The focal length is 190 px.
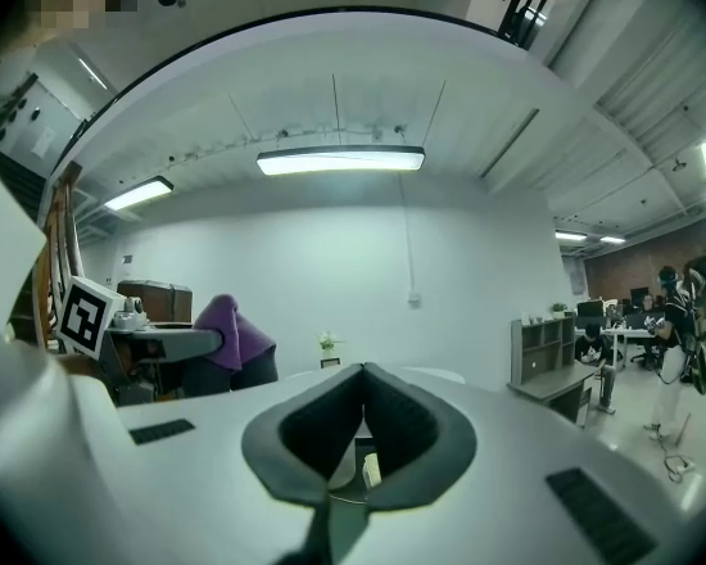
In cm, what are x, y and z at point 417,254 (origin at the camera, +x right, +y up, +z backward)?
(56.5, 23.9, -162.0)

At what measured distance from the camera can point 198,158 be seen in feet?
4.386

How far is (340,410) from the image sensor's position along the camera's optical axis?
8.8cm

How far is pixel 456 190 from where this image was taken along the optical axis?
5.532 ft

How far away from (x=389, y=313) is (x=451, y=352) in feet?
2.120

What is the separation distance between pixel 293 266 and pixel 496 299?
1.883 metres

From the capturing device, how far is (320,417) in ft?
0.246

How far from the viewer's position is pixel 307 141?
52.82 inches

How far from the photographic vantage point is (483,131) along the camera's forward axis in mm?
1115

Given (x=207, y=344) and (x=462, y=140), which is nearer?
(x=207, y=344)

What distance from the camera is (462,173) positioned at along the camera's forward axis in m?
1.694

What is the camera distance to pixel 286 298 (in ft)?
5.302

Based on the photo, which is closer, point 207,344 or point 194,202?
point 207,344

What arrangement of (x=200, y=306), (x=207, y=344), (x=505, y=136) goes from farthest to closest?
(x=200, y=306), (x=505, y=136), (x=207, y=344)

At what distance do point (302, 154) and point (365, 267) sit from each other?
3.210 ft

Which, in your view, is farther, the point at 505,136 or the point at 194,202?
the point at 194,202

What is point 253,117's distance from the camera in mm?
1052

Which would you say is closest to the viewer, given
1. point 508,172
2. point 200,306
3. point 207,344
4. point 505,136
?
point 207,344

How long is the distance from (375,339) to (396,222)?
103.2cm

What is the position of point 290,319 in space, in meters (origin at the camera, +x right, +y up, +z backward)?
(-0.524, -0.310, -1.593)

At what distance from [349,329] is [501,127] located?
6.857ft

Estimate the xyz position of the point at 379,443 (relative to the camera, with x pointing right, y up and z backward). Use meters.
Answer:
(0.013, -0.088, -0.089)

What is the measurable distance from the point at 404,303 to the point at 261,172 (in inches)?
73.34
